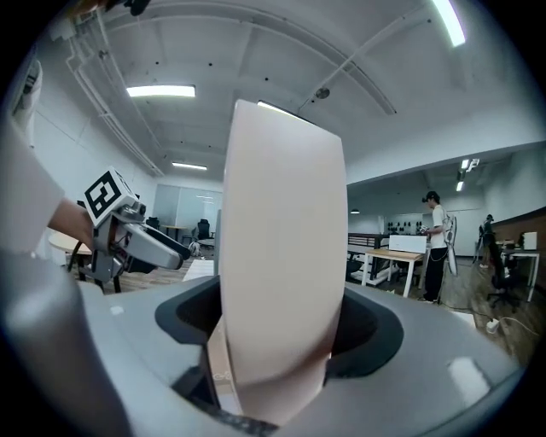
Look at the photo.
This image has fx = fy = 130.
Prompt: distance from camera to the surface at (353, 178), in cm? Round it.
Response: Depth: 251 cm.

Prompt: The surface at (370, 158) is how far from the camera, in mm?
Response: The depth is 2126 mm.

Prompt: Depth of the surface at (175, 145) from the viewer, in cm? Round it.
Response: The camera is 358 cm from the surface at (175, 145).

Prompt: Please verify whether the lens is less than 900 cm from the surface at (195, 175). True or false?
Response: true

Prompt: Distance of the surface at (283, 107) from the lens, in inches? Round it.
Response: I'd estimate 89 in.

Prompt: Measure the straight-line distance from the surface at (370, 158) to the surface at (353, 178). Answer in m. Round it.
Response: Straight line: 0.56 m.

